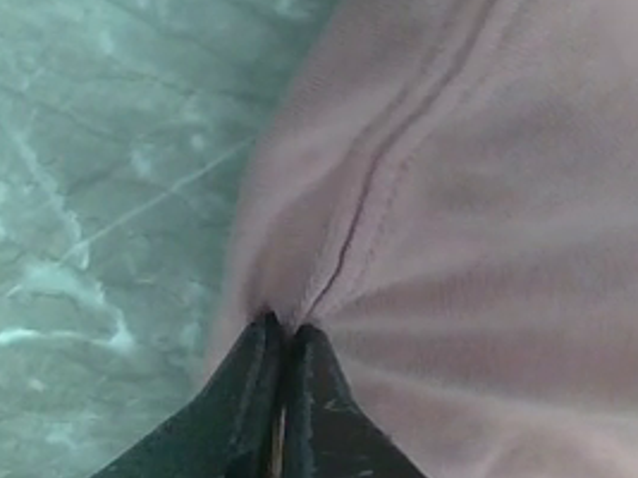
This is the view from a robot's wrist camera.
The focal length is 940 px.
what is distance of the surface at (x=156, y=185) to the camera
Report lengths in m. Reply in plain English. It's roughly 0.144 m from the lens.
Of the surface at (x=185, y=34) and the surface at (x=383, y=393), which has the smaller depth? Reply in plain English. The surface at (x=185, y=34) is nearer.
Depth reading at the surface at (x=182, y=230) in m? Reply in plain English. About 0.149 m.
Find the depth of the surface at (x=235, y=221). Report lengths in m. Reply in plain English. 0.147 m.
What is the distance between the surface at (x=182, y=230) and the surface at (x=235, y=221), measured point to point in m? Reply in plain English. approx 0.009 m
